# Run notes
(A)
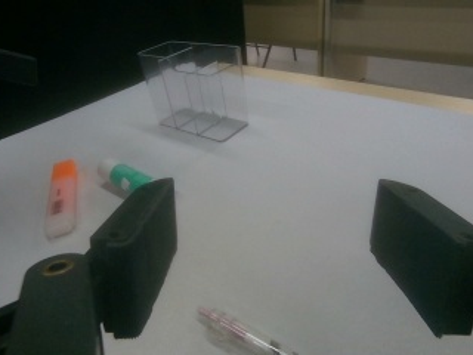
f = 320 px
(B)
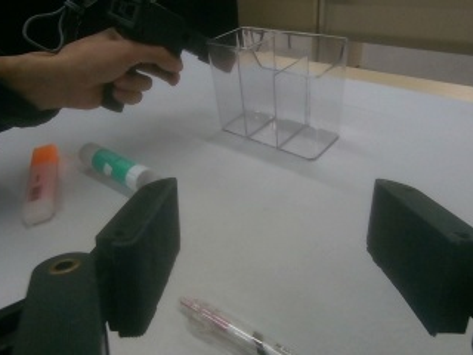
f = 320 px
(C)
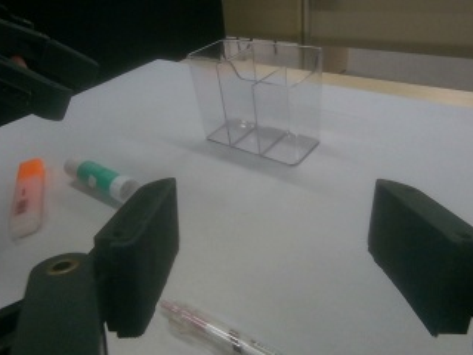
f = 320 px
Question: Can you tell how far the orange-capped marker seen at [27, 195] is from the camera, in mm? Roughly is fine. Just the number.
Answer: 321

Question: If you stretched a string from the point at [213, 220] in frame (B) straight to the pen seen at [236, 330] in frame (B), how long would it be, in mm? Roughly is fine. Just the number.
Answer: 99

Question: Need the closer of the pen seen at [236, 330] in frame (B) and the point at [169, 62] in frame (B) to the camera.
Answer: pen seen at [236, 330] in frame (B)

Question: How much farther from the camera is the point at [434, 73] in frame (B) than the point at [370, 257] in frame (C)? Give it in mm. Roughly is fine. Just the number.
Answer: 1813

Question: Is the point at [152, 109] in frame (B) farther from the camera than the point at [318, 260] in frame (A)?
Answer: yep

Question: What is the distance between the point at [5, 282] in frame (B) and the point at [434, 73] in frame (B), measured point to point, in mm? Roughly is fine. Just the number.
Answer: 2436

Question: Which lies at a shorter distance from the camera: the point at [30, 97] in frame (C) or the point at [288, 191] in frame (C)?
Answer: point at [30, 97] in frame (C)

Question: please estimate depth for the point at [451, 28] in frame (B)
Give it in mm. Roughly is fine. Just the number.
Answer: 1366

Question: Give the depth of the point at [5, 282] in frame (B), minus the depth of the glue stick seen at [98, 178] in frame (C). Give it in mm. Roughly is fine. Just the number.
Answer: -74

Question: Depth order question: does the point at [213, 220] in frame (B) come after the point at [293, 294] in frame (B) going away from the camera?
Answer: yep

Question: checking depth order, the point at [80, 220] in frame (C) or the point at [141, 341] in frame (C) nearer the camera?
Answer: point at [141, 341] in frame (C)

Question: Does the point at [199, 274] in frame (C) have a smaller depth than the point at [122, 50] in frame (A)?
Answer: yep

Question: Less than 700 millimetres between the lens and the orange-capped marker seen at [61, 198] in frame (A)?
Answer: yep

